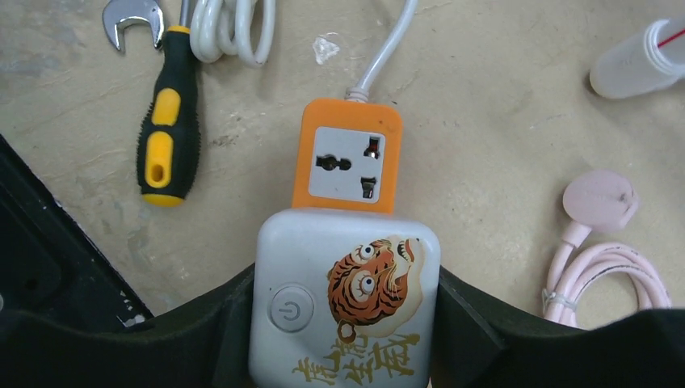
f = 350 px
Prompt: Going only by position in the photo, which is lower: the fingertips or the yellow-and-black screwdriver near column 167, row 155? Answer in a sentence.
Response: The fingertips are lower in the photo.

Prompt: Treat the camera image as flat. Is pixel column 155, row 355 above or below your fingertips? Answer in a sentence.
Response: In the camera image, pixel column 155, row 355 is below the fingertips.

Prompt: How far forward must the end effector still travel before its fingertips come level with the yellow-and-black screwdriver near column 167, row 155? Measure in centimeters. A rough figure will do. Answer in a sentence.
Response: Looking down the gripper's axis, the fingertips are behind the yellow-and-black screwdriver near column 167, row 155 by 6cm.

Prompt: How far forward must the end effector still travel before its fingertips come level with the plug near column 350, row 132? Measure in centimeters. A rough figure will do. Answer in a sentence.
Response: Looking down the gripper's axis, the fingertips are behind the plug near column 350, row 132 by 3cm.

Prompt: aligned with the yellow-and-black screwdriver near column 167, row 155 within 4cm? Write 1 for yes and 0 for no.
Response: 0

